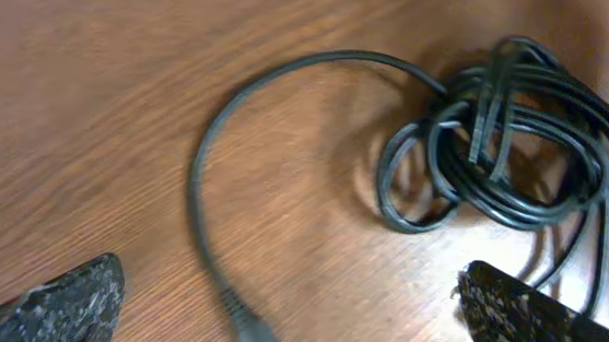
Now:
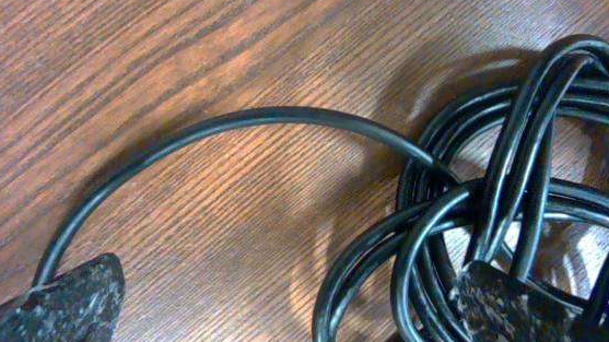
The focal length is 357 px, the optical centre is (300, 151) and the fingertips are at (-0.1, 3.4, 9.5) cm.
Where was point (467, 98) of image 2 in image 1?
[461, 69]
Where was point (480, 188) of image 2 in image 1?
[474, 102]
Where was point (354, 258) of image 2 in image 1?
[396, 140]
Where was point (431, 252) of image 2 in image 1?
[447, 145]
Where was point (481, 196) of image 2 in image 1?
[474, 104]
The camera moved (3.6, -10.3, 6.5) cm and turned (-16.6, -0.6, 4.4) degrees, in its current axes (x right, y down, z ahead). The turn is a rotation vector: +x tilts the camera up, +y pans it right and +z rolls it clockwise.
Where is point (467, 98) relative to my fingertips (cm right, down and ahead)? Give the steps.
Same point in image 1: (461, 69)
Lens distortion: small
With the camera's turn undone = (461, 69) rotated by (16.6, 0.6, -4.4) degrees = (474, -67)
Disparity in y = -67 - 98 = -165 px
Pixels from centre = -67 - 151 = -218 px
Depth = (focal length * move down - pixels from centre * move ahead) / disparity = (357 * (-10.3) - (-218) * 6.5) / (-165) = (-3677.1 - (-1417)) / (-165) = -2260.1 / (-165) = 13.7 cm
Right of the camera = (x - centre x) * depth / focal length = (467 - 300) * 13.7 / 357 = 6.4 cm
Down from the camera = (y - centre y) * depth / focal length = (98 - 151) * 13.7 / 357 = -2.0 cm
From the fingertips = (right, down, depth) - fingertips = (6.4, -2.0, 13.7) - (-0.1, 3.4, 9.5) = (6.5, -5.4, 4.2) cm
Is that point where the fingertips would close? no
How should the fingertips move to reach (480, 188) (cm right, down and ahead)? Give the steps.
Same point in image 1: (474, 102)
Lens distortion: small
With the camera's turn undone = (474, 102) rotated by (16.6, 0.6, -4.4) degrees = (486, -27)
Disparity in y = -27 - 188 = -215 px
Pixels from centre = -27 - 151 = -178 px
Depth = (focal length * move down - pixels from centre * move ahead) / disparity = (357 * (-10.3) - (-178) * 6.5) / (-215) = (-3677.1 - (-1157)) / (-215) = -2520.1 / (-215) = 11.7 cm
Right of the camera = (x - centre x) * depth / focal length = (480 - 300) * 11.7 / 357 = 5.9 cm
Down from the camera = (y - centre y) * depth / focal length = (188 - 151) * 11.7 / 357 = 1.2 cm
From the fingertips = (right, down, depth) - fingertips = (5.9, 1.2, 11.7) - (-0.1, 3.4, 9.5) = (6.0, -2.2, 2.2) cm
Is that point where the fingertips would close? no
